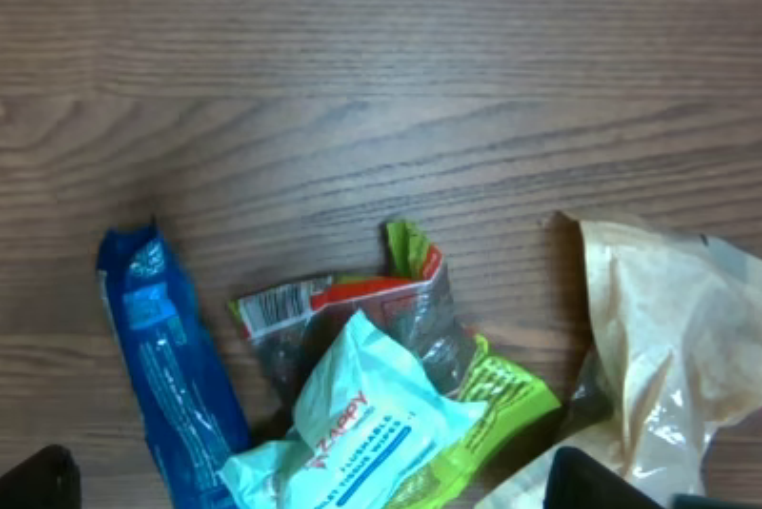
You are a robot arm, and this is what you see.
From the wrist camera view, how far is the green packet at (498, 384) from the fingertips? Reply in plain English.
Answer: 25.9 cm away.
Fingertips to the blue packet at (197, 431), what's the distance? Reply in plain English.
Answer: 22.0 cm, roughly.
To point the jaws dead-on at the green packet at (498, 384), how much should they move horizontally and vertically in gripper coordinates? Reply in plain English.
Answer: The sideways and vertical offset from the gripper's axis to the green packet at (498, 384) is 10.4 cm to the right and 13.1 cm down.
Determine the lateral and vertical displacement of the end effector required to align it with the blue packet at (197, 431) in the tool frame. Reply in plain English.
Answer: The sideways and vertical offset from the gripper's axis to the blue packet at (197, 431) is 5.2 cm to the left and 13.6 cm down.
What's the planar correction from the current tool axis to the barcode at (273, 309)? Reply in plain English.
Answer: The sideways and vertical offset from the gripper's axis to the barcode at (273, 309) is 1.5 cm to the left and 8.7 cm down.
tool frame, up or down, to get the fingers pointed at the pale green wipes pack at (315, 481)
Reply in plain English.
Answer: To aim directly at the pale green wipes pack at (315, 481), the end effector must shift, in its own frame, down.
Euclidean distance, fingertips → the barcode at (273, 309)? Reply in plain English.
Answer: The fingertips are 21.8 cm from the barcode at (273, 309).
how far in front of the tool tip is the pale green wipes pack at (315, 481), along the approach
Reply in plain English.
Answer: 13.3 cm in the pointing direction.
